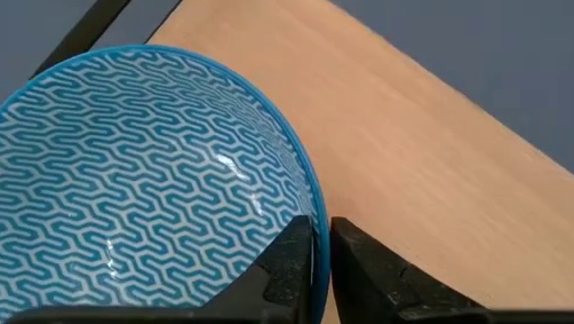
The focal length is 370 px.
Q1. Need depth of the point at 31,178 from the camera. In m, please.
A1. The depth is 0.134 m.

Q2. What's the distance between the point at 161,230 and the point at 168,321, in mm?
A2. 113 mm or so.

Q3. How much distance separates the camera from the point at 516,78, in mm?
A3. Approximately 269 mm.

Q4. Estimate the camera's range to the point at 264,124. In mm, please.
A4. The depth is 124 mm.

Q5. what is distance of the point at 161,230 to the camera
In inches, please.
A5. 5.5 in, roughly.

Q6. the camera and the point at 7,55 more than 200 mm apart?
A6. Yes.

